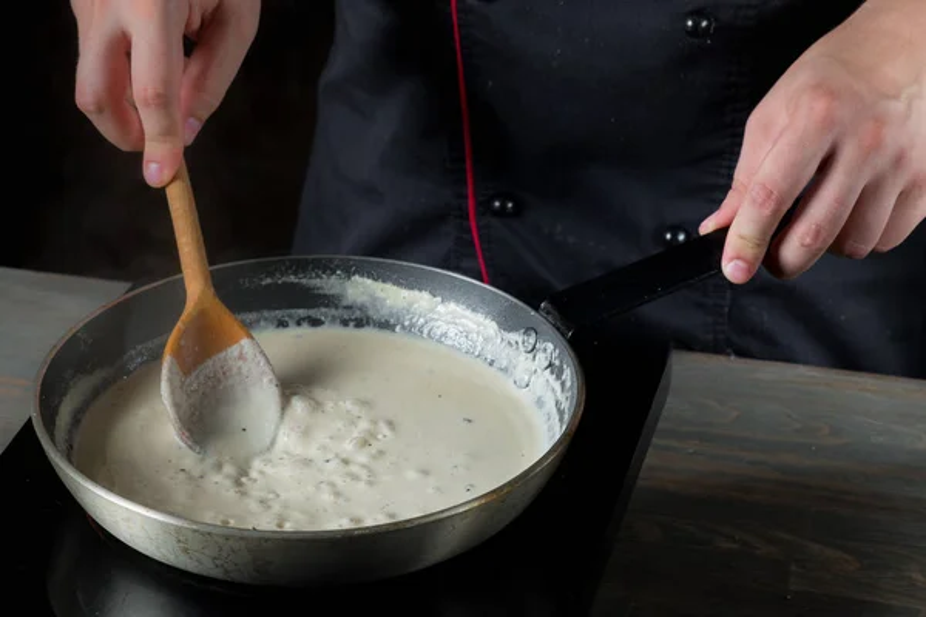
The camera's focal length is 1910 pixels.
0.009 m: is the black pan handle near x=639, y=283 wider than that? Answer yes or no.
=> Yes
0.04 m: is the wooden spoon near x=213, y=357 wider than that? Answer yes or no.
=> Yes
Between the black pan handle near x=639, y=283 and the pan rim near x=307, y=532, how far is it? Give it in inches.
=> 9.4 in
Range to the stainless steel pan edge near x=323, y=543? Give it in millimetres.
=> 813 mm
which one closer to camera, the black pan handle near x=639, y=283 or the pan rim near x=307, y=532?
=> The pan rim
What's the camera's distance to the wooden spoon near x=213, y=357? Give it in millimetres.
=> 989 mm
